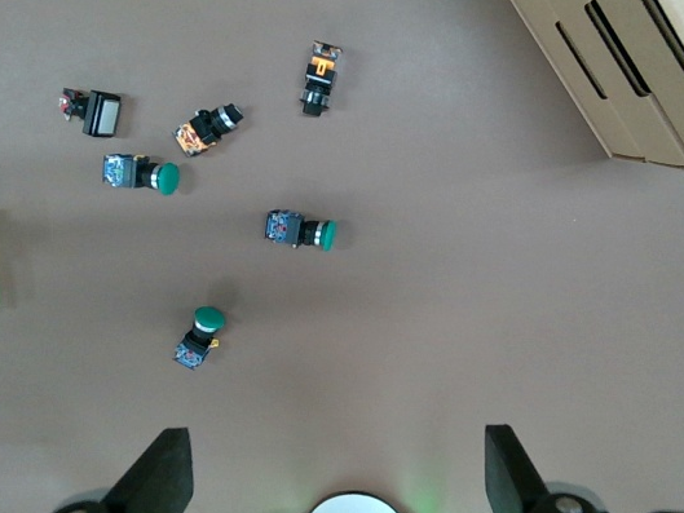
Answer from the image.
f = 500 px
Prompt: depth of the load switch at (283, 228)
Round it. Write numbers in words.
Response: fifty-nine centimetres

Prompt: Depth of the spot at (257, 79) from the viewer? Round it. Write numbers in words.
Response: fifty-eight centimetres

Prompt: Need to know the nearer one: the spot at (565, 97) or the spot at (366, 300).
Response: the spot at (565, 97)

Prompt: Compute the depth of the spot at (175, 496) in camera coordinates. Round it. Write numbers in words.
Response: fourteen centimetres

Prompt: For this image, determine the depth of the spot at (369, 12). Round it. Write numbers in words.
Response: fifty-five centimetres

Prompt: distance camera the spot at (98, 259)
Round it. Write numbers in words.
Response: sixty-five centimetres

